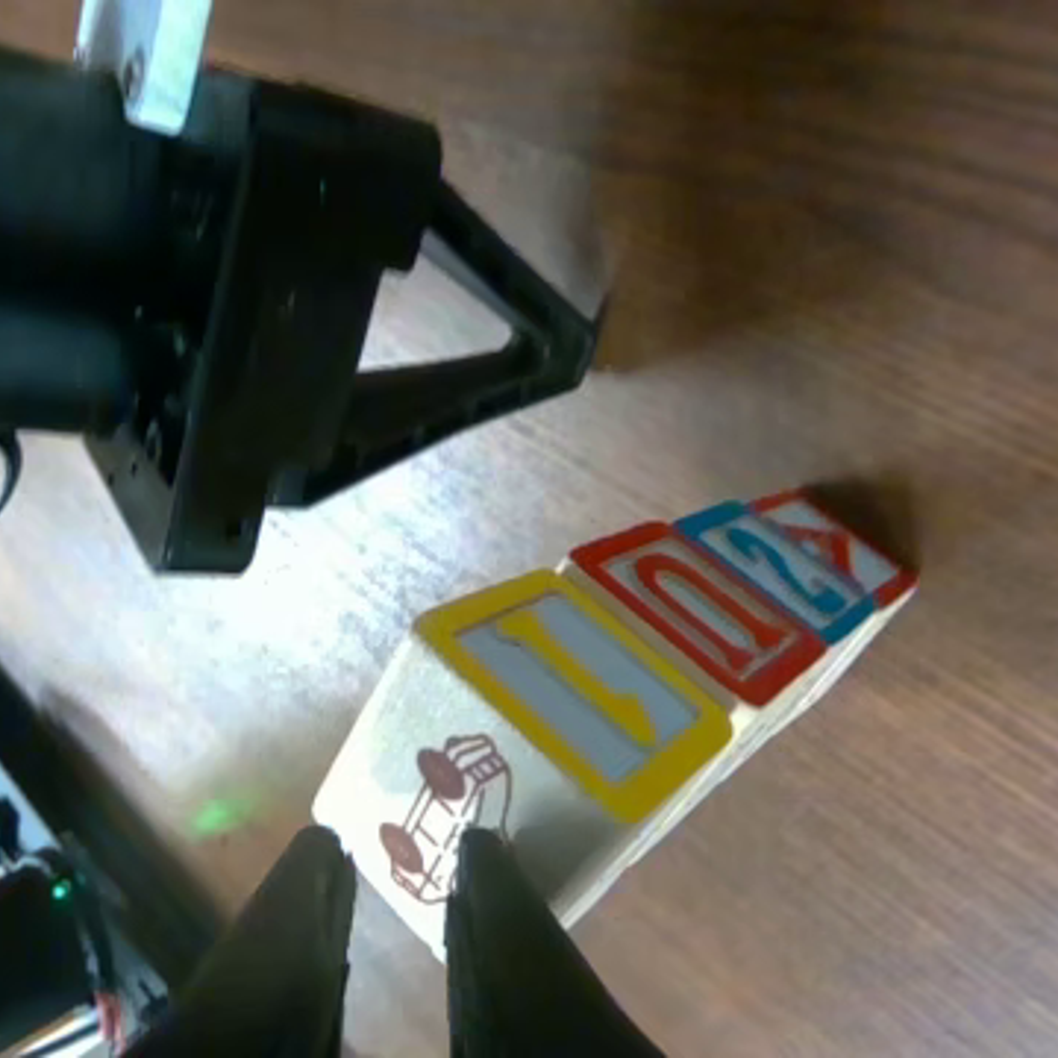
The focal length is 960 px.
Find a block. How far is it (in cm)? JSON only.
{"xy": [809, 589], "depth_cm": 15.5}
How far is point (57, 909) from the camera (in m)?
0.38
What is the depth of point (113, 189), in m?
0.13
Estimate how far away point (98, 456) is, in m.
0.16
